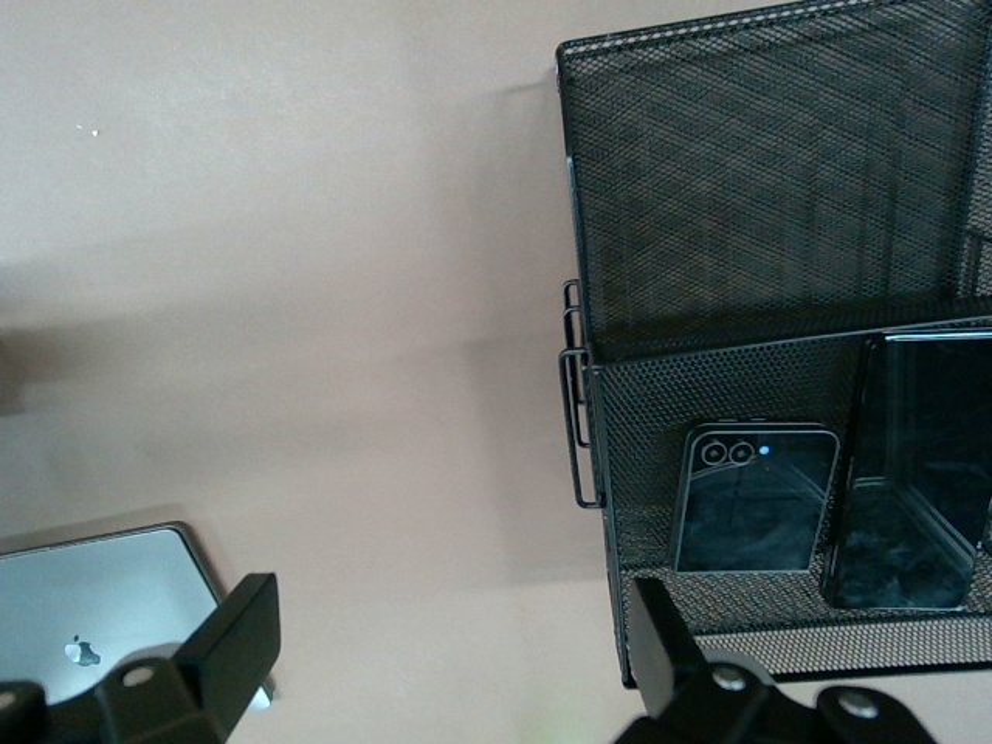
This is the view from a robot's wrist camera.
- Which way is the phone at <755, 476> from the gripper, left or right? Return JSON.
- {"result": "right"}
